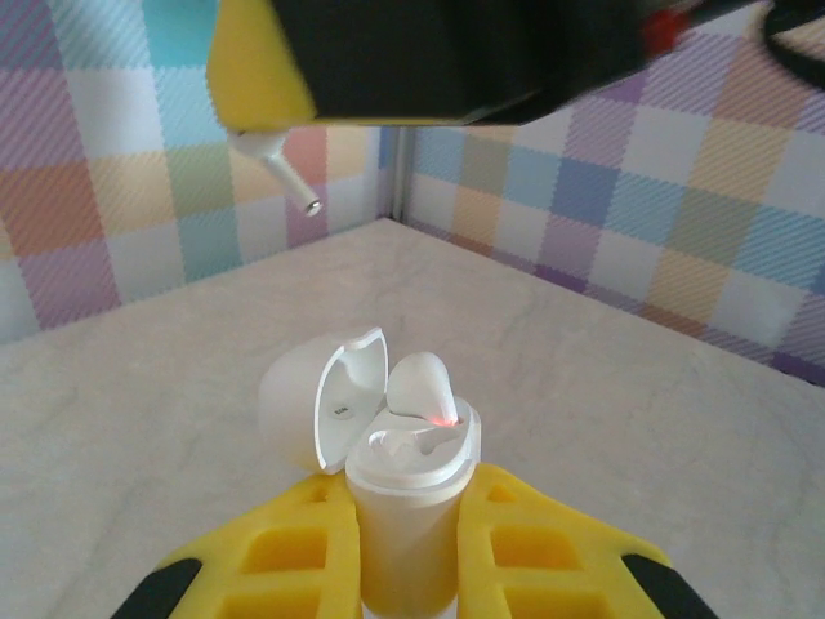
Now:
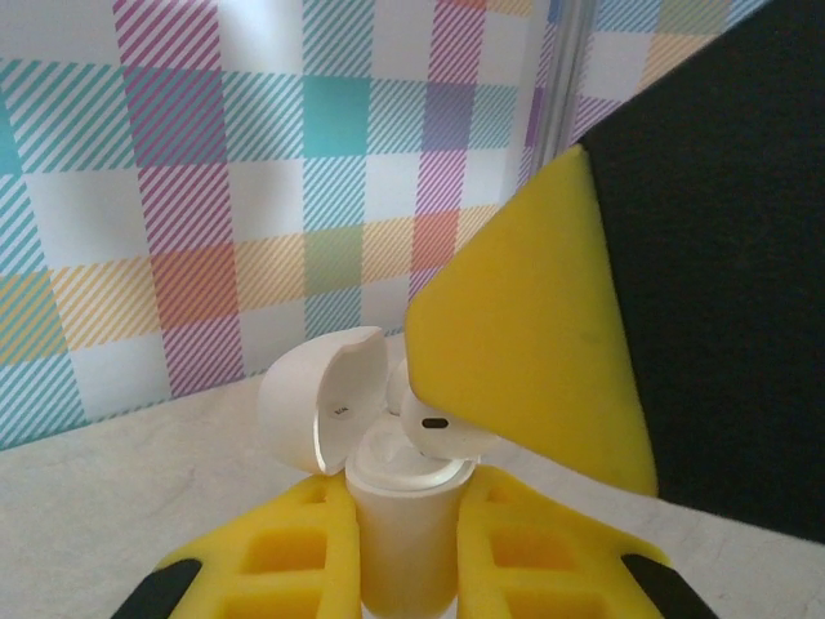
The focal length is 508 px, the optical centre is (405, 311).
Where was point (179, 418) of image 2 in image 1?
[53, 345]
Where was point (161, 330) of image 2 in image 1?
[16, 257]
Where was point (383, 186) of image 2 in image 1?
hidden
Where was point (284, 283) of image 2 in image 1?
[151, 203]
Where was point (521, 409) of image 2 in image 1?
moved
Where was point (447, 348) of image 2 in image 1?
moved
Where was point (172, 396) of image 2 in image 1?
[41, 326]
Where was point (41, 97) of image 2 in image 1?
out of view
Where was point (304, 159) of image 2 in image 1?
[153, 68]
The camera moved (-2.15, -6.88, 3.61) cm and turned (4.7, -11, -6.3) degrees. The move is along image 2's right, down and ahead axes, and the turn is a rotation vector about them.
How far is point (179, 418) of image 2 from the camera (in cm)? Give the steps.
Same point in image 1: (53, 345)
Lens distortion: small
Corrected for the turn = (53, 345) rotated by (-4.7, 11, 6.3) degrees = (177, 351)
Shift in y = 351 - 418 = -67 px
Pixels from centre = 351 - 311 = 40 px
Depth = (focal length * move down - pixels from centre * move ahead) / shift = (508 * (-6.88) - 40 * 3.61) / (-67) = (-3495.04 - 144.4) / (-67) = -3639.44 / (-67) = 54.3 cm
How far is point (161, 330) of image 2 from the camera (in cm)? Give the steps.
Same point in image 1: (16, 257)
Lens distortion: small
Corrected for the turn = (16, 257) rotated by (-4.7, 11, 6.3) degrees = (159, 270)
Shift in y = 270 - 330 = -60 px
Pixels from centre = 270 - 311 = -41 px
Depth = (focal length * move down - pixels from centre * move ahead) / shift = (508 * (-6.88) - (-41) * 3.61) / (-60) = (-3495.04 - (-148.01)) / (-60) = -3347.03 / (-60) = 55.8 cm
